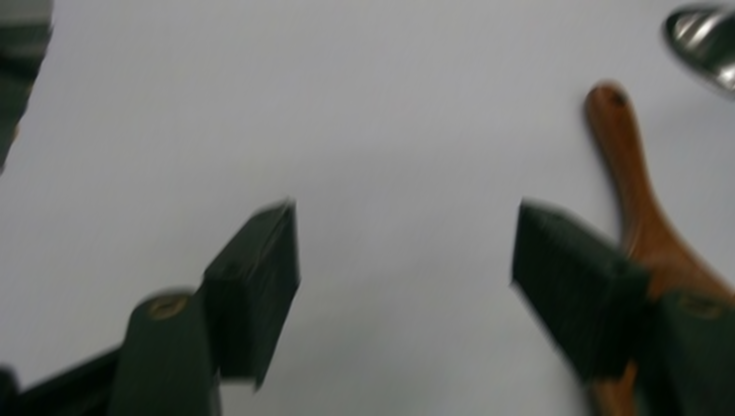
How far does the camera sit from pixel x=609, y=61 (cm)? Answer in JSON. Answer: {"result_cm": 26.1}
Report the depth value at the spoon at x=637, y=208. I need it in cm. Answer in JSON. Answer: {"result_cm": 17.1}
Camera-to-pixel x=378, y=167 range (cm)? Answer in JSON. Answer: {"result_cm": 19.1}
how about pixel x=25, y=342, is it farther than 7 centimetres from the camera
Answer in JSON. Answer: {"result": true}
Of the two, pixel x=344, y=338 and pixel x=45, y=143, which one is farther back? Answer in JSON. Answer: {"result": "pixel x=45, y=143"}
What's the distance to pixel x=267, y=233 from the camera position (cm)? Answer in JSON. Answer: {"result_cm": 8.5}
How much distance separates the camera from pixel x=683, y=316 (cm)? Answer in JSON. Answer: {"result_cm": 6.2}
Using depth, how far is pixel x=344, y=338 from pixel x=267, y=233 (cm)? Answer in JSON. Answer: {"result_cm": 7.1}
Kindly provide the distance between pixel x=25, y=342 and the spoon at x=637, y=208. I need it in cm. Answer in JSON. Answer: {"result_cm": 25.1}
